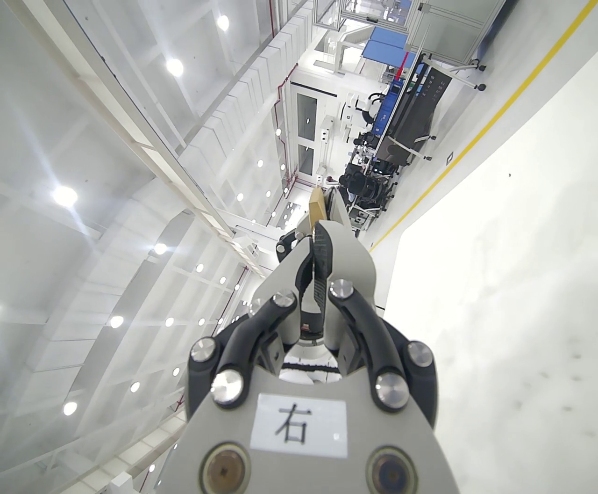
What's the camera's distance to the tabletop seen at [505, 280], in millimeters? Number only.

269

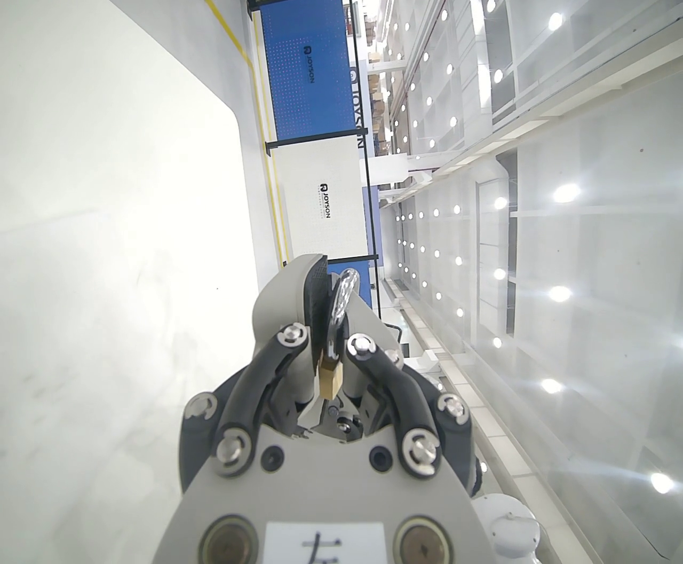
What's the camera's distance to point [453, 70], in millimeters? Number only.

6642

